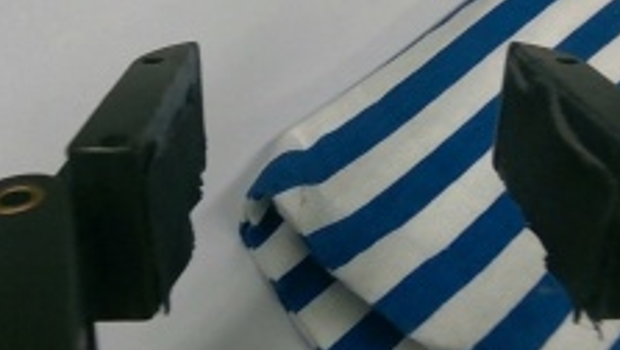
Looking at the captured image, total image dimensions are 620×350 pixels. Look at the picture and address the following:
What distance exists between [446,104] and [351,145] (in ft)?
0.096

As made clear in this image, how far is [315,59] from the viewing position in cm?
16.3

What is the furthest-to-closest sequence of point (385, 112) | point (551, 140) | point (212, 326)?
point (385, 112)
point (212, 326)
point (551, 140)

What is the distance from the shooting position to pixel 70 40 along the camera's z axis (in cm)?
15.9

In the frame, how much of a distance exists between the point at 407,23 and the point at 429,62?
1.4cm

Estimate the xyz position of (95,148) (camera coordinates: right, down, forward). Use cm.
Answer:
(-2.6, -0.3, 7.2)

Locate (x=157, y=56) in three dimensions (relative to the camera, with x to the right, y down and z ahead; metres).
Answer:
(-0.026, -0.020, 0.100)

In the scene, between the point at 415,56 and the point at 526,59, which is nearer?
the point at 526,59

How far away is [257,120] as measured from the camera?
154 mm

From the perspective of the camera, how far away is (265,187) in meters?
0.132

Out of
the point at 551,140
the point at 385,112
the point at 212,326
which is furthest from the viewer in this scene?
the point at 385,112

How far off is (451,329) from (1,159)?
0.366 ft

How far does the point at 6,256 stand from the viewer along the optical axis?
6.3 centimetres

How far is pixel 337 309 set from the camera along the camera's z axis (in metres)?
0.137

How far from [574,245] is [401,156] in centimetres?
7.1

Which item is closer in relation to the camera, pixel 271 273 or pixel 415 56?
pixel 271 273

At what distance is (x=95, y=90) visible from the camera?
0.505ft

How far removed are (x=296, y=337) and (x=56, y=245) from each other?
80 mm

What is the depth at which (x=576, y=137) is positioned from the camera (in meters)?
0.083

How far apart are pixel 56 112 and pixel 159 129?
0.084 metres

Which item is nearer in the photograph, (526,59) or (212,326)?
(526,59)

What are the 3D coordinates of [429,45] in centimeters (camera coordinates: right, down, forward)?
(3.3, -3.6, 16.6)

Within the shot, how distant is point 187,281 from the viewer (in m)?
0.138
